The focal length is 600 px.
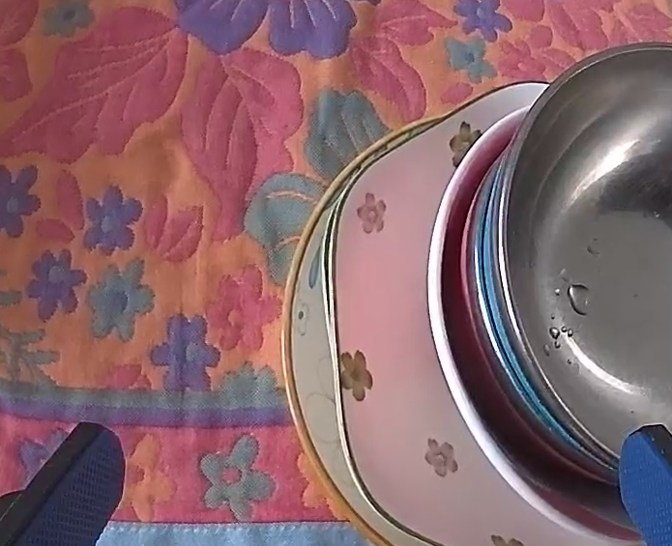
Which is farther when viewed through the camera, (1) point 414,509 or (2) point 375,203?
(2) point 375,203

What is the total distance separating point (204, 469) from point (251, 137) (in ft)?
0.451

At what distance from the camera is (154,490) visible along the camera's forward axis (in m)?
0.205

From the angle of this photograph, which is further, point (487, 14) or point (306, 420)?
point (487, 14)

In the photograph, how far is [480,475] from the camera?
199 mm

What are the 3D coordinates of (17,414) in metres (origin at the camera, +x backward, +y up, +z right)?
(-0.204, -0.055, -0.125)

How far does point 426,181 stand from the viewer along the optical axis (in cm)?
20.7

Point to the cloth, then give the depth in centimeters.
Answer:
(142, 116), 24.2 centimeters

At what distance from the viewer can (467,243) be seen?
0.143m

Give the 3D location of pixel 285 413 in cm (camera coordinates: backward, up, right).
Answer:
(-22.1, -5.3, -1.9)

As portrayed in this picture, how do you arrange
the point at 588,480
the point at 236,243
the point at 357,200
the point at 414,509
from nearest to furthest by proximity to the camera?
the point at 588,480, the point at 414,509, the point at 357,200, the point at 236,243

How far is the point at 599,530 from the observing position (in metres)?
0.125

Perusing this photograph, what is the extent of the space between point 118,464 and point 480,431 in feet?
0.263

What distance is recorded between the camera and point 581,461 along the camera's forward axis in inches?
5.01

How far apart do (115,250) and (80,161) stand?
4.4cm

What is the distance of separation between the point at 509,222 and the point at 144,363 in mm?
150

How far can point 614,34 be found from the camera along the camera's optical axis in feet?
1.000

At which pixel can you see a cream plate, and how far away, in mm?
(316,348), 190 mm

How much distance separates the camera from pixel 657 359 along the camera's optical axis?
0.164 metres
